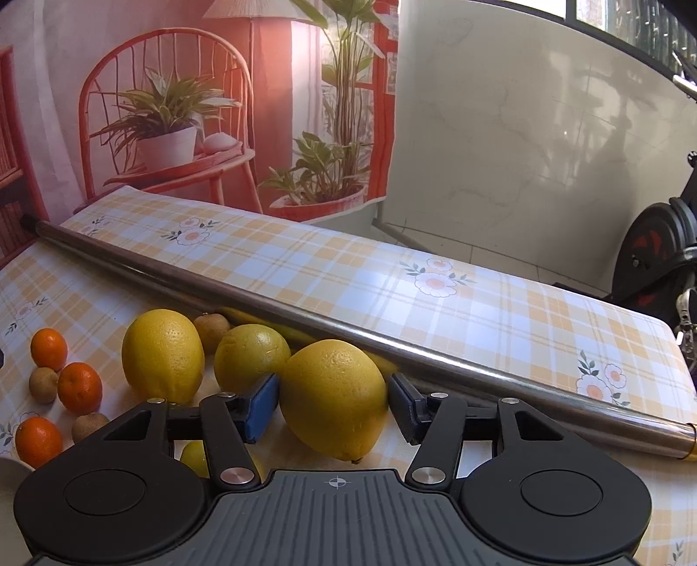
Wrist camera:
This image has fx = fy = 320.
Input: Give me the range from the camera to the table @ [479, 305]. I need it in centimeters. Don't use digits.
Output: twenty-six centimetres
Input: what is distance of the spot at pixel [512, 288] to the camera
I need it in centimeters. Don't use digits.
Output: twenty-eight centimetres
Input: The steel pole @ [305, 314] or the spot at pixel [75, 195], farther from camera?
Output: the spot at pixel [75, 195]
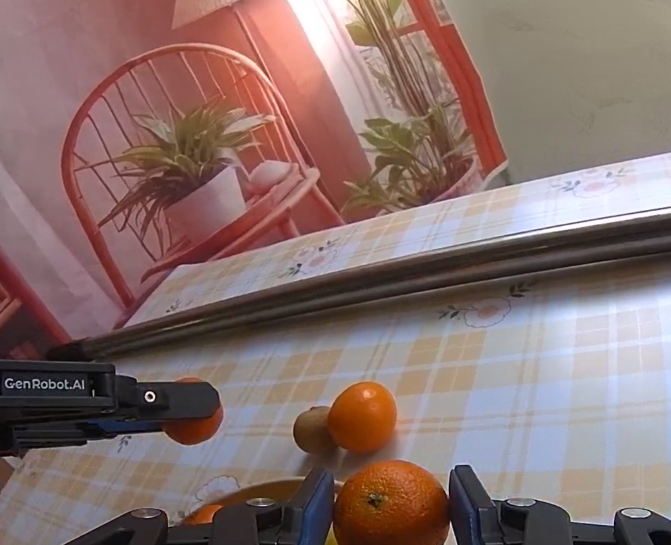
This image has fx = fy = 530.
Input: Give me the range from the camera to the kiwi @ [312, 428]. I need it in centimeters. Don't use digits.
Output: twenty-eight centimetres
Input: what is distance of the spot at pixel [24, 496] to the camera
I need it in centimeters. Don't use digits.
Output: forty-three centimetres
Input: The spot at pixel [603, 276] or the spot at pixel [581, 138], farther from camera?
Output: the spot at pixel [581, 138]
